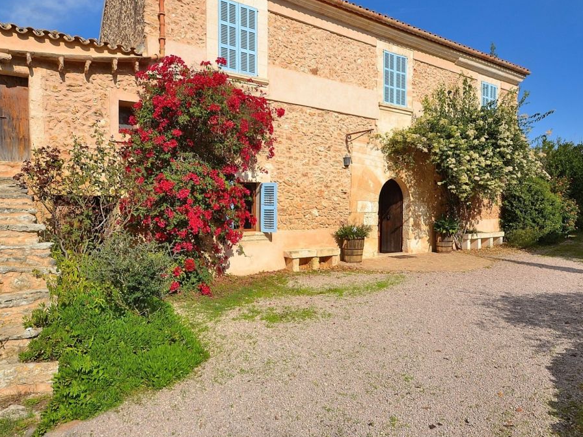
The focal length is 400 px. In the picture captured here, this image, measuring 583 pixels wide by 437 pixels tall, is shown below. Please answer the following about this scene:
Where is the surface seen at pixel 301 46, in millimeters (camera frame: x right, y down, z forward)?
(223, -4020, 9302)

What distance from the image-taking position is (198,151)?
7.29m

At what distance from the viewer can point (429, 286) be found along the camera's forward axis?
7.83 metres

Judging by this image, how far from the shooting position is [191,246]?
6.74 metres

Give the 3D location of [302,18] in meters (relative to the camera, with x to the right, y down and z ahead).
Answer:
(0.24, -4.66, 9.28)

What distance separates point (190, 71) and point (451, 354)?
20.4 feet

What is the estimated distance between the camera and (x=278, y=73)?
8.91 meters

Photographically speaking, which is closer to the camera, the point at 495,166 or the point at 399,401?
the point at 399,401

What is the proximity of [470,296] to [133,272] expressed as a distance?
5554 mm

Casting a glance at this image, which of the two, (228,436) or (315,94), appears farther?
(315,94)

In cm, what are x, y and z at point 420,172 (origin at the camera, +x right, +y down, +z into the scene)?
(376, -135, 1190)

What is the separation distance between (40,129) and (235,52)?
403cm

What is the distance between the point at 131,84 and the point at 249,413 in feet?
20.4

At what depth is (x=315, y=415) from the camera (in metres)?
3.29

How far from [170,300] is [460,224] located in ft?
31.3

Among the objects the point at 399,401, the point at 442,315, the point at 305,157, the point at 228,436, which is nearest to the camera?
the point at 228,436

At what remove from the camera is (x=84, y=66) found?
6.77 meters

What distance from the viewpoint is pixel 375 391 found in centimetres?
370

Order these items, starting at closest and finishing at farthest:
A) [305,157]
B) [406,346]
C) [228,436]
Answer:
[228,436], [406,346], [305,157]

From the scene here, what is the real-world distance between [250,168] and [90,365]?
5631mm

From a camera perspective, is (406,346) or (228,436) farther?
(406,346)

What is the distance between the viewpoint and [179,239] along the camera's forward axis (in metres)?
6.76

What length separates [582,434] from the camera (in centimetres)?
304
